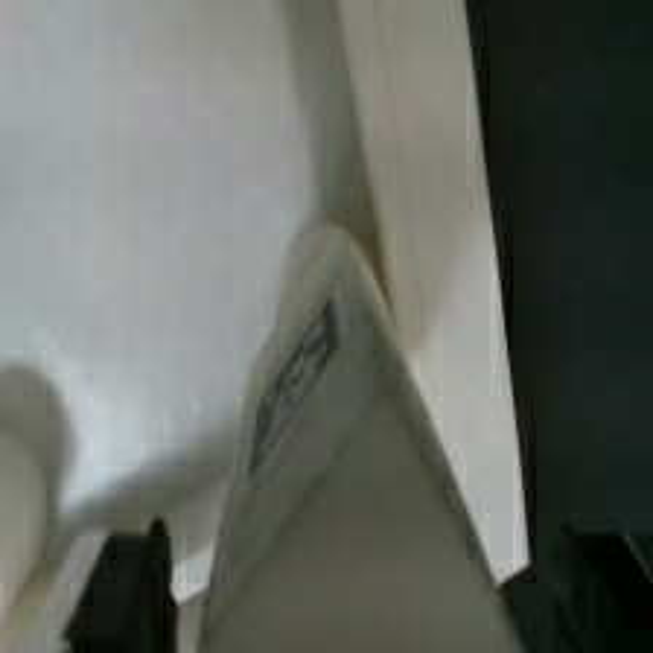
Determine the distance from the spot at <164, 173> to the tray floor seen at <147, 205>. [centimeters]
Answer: 0.8 cm.
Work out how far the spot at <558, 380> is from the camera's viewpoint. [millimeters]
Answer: 159 mm.
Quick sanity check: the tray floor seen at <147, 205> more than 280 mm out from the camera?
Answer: No.
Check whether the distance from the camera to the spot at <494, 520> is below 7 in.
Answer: Yes.
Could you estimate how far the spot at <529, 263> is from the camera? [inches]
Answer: 6.0 in.
